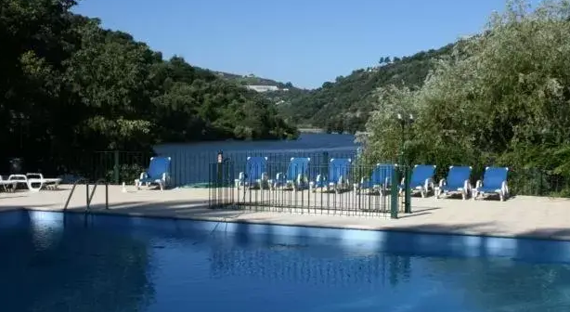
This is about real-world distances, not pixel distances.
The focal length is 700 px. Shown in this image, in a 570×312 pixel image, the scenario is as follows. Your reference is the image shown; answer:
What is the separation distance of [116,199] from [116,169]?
169cm

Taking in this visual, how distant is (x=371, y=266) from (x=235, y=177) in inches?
347

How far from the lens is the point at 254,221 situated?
11250 millimetres

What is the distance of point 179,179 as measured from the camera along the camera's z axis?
2015 centimetres

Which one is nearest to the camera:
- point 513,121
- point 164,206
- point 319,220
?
point 319,220

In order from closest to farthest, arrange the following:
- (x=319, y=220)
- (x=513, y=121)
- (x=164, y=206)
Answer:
(x=319, y=220) → (x=164, y=206) → (x=513, y=121)

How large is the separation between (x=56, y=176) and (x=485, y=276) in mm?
12846

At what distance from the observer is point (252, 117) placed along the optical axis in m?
53.6

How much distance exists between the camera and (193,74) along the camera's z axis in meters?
57.0

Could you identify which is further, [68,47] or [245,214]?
[68,47]

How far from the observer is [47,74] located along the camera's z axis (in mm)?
16813

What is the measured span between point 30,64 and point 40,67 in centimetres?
23

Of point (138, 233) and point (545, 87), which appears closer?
point (138, 233)

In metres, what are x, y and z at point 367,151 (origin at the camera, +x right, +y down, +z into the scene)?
(2.05, -0.10, 17.46)

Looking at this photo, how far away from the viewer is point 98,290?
825cm

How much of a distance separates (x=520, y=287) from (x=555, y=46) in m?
9.21

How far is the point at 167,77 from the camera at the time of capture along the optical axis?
50.7m

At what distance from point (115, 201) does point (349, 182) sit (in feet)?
16.6

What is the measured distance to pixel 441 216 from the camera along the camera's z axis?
1152 centimetres

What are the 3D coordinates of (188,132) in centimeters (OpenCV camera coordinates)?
(-631, -157, 4665)

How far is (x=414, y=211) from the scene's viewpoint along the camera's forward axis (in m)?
12.2

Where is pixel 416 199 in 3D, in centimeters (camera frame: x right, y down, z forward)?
(265, 87, 1406)

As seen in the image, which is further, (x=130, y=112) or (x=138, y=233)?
(x=130, y=112)
